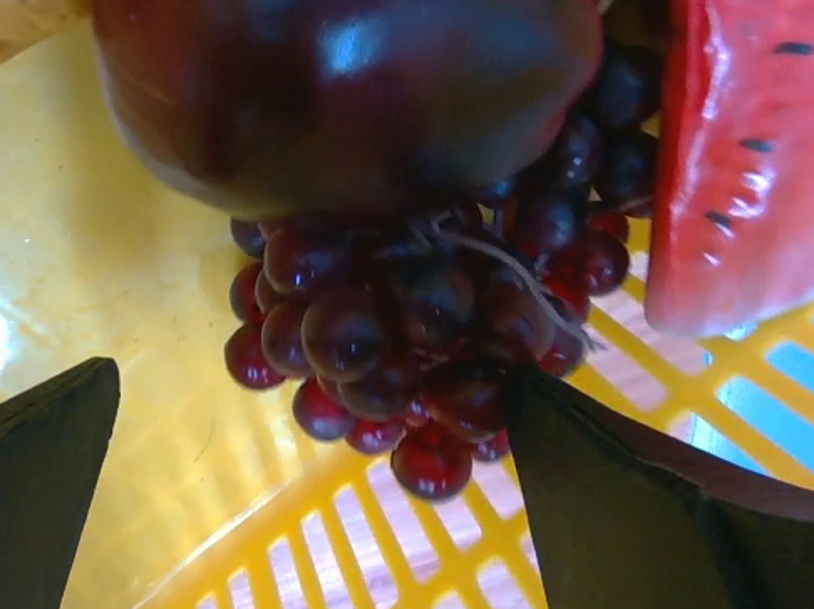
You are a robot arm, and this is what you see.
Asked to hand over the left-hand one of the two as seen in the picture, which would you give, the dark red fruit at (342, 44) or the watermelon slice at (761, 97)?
The dark red fruit.
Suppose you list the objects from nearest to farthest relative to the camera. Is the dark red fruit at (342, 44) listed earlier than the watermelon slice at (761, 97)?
Yes.
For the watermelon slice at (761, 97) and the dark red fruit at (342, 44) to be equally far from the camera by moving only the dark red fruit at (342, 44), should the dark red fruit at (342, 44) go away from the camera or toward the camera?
Away from the camera.
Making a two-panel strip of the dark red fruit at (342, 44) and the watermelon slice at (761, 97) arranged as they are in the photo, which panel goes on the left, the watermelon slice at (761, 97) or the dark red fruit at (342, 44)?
The dark red fruit.
